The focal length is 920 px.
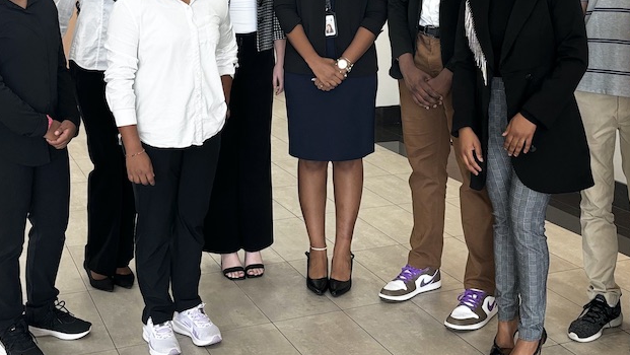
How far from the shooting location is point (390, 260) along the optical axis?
4.28 metres

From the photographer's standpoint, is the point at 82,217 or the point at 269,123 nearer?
the point at 269,123

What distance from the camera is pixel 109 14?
3.49m

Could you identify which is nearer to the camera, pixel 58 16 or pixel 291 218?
pixel 58 16

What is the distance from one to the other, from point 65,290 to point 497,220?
187 cm

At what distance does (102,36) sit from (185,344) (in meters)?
1.20

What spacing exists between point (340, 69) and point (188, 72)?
70 cm

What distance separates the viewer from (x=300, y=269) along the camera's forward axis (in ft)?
13.7

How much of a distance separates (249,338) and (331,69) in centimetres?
105

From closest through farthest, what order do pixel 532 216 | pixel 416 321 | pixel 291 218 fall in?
pixel 532 216 → pixel 416 321 → pixel 291 218

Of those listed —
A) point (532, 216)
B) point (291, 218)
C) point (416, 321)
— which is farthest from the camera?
point (291, 218)

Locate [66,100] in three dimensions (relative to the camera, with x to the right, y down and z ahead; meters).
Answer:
(-0.83, -0.26, 3.05)

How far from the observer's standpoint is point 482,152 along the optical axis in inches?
119

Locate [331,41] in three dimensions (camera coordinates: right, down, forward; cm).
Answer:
(6, -53, 354)

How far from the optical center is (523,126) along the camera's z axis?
280cm

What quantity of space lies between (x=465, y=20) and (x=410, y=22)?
1.71 feet

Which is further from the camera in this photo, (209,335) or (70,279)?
(70,279)

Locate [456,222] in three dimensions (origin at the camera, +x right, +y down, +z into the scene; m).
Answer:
(0.74, 0.24, 4.88)

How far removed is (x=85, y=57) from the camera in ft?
11.4

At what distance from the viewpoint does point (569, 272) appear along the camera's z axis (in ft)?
13.4

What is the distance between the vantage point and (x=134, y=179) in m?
3.02

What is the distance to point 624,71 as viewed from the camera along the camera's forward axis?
3.21m

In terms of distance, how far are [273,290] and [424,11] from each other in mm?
1327
